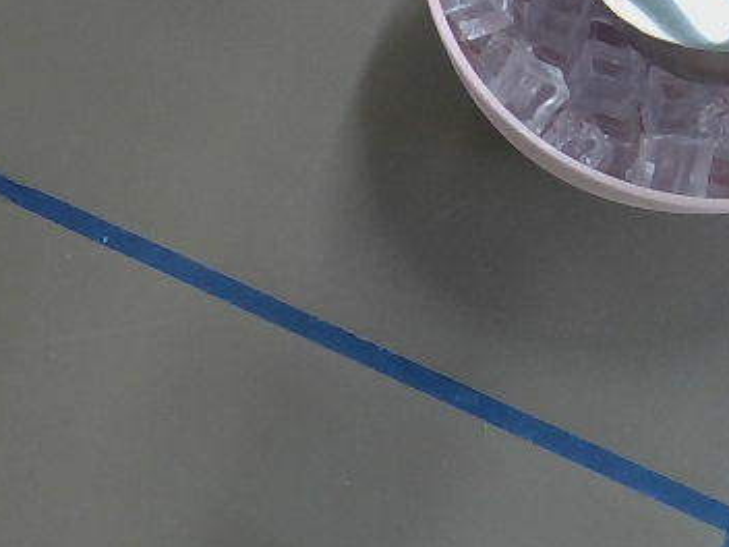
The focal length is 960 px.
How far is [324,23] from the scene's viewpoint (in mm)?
428

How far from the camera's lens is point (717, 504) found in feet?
1.27

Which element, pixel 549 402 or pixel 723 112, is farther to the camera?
pixel 549 402

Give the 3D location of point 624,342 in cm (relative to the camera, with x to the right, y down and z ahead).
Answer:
(10.9, 2.9, 39.9)

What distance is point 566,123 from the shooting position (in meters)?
0.37

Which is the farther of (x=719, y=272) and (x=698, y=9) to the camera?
(x=719, y=272)

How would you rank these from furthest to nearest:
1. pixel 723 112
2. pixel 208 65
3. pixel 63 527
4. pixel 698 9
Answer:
pixel 208 65, pixel 63 527, pixel 723 112, pixel 698 9

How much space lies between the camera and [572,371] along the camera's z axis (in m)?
0.40

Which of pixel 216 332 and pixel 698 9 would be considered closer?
pixel 698 9

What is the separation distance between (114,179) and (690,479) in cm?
27.4

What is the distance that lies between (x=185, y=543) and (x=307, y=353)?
0.09 m

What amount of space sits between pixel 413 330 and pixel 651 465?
111 mm

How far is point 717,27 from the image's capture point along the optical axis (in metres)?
0.32

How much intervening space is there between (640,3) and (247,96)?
0.18 metres

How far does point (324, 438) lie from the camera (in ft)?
1.30

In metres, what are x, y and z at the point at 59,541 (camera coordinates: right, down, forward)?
(-0.125, 0.109, 0.395)

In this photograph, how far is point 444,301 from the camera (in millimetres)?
405

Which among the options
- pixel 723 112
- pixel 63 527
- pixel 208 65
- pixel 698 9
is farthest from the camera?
pixel 208 65

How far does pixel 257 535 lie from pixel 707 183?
224 millimetres

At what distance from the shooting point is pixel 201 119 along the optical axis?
422 mm

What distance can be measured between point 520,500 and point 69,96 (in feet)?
0.86

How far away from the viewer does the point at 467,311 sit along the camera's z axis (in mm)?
404

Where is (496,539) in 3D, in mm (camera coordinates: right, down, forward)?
(53, 107, 389)
